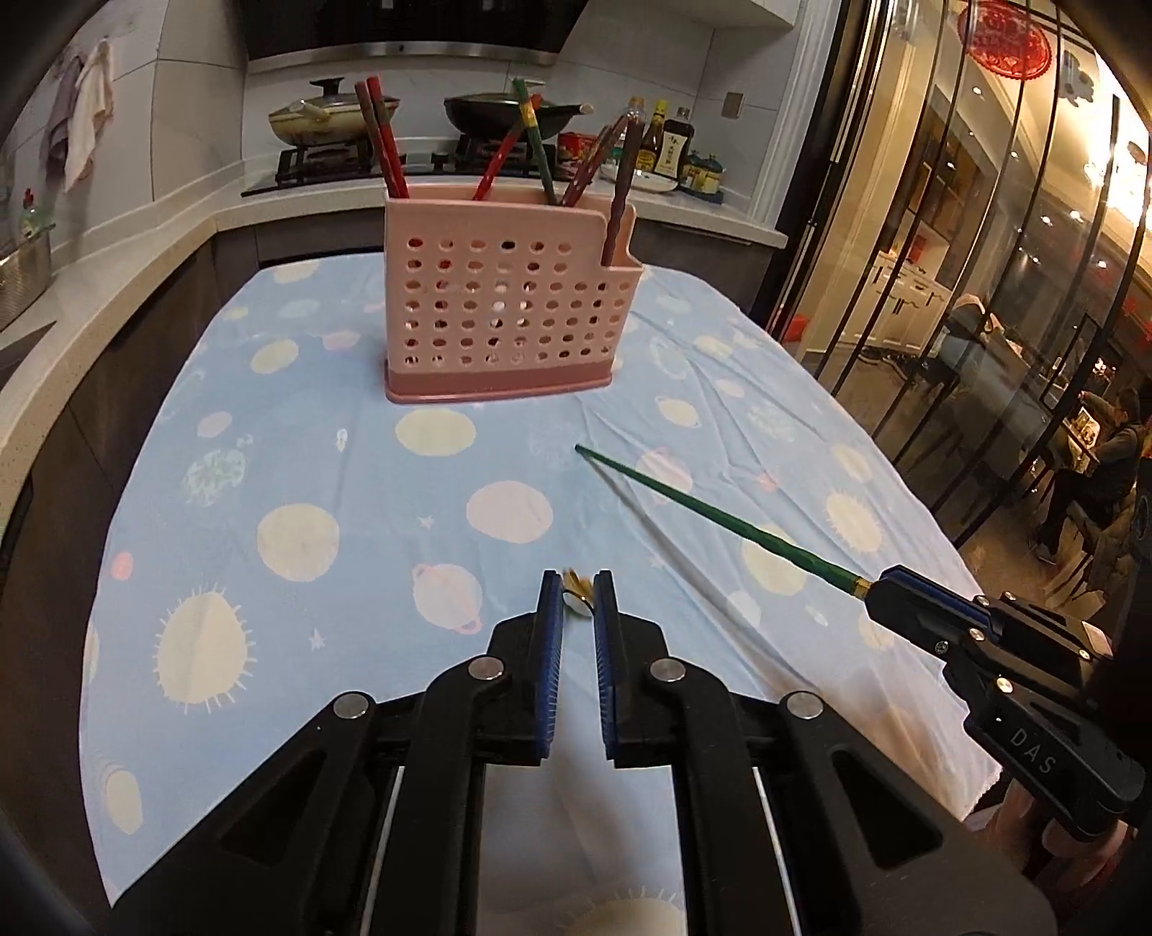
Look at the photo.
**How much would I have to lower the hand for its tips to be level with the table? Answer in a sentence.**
The tool tip's height over the table is 8.5 centimeters.

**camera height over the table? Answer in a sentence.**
The lens's height over the table is 19.9 centimeters.

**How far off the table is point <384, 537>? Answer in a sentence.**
Relative to the table, the height of point <384, 537> is 0.0 centimeters.

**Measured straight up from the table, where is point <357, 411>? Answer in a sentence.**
Relative to the table, the height of point <357, 411> is 0.0 centimeters.

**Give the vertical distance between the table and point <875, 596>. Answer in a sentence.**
Measured up from the table, point <875, 596> is at 9.4 centimeters.

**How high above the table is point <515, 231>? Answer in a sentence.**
Measured up from the table, point <515, 231> is at 12.5 centimeters.

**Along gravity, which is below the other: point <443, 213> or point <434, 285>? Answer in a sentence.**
The one that's lower is point <434, 285>.

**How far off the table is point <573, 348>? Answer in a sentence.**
Measured up from the table, point <573, 348> is at 3.4 centimeters.

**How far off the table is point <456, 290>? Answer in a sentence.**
Relative to the table, the height of point <456, 290> is 8.5 centimeters.

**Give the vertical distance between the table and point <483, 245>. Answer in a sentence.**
Point <483, 245> is 11.5 centimeters above the table.

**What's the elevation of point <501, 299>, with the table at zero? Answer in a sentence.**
Point <501, 299> is 7.8 centimeters above the table.

